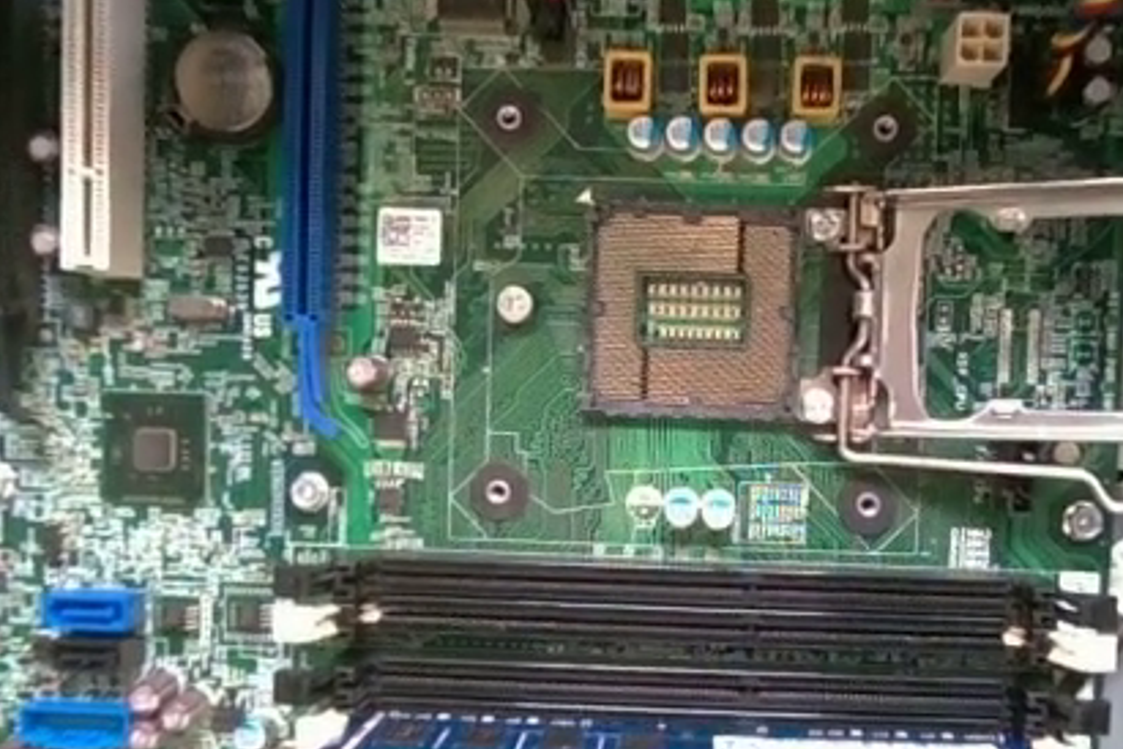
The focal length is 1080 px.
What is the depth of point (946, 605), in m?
0.216
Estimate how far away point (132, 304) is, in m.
0.222
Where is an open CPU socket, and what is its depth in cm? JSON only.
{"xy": [698, 312], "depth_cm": 21.8}
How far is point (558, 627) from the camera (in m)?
0.218
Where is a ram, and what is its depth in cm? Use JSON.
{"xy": [484, 739], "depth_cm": 20.7}
